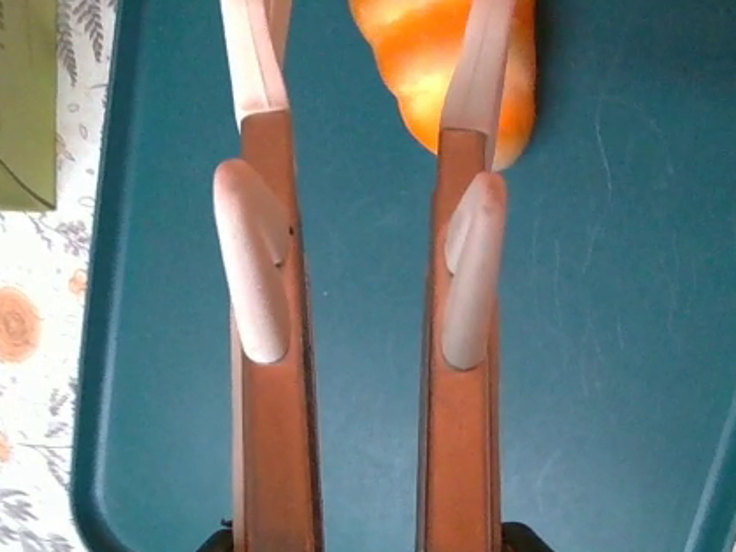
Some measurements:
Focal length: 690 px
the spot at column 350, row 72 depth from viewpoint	261 mm
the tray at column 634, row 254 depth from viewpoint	228 mm
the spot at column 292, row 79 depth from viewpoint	270 mm
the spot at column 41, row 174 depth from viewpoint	317 mm
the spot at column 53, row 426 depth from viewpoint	336 mm
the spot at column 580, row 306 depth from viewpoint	235 mm
